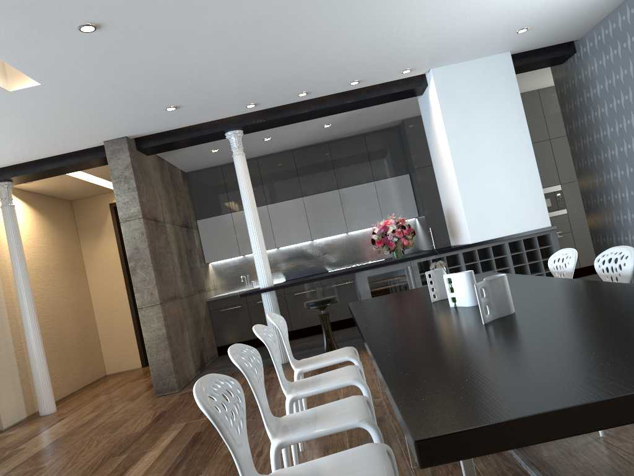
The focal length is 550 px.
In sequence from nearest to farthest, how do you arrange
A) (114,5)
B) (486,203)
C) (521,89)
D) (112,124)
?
(114,5) → (112,124) → (486,203) → (521,89)

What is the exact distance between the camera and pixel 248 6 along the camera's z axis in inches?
154

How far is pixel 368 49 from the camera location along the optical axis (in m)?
5.27

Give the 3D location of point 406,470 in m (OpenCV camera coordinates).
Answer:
(0.45, 1.17, 2.76)

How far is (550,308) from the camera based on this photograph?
2.23 metres

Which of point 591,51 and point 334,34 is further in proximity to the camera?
point 591,51

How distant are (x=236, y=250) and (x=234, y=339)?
145cm

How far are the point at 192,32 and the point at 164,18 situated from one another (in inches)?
13.0

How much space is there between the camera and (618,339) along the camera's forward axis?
5.03 ft

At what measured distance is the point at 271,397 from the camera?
196 inches

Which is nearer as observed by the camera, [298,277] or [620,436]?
[620,436]

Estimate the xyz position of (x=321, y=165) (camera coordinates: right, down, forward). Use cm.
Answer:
(7, -118, 899)

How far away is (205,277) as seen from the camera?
8.82m

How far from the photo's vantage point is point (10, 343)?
22.1 ft

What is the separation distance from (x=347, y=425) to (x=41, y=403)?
18.9 ft

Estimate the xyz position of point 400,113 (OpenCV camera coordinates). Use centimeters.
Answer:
(125, -186, 817)

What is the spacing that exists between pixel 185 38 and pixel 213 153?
13.0ft

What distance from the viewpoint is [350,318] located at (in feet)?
27.9

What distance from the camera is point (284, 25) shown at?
4.34 m

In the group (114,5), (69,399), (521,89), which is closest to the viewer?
(114,5)

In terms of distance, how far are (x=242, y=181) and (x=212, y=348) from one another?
9.34ft

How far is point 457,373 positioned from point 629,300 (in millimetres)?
923

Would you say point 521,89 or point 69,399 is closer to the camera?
point 69,399
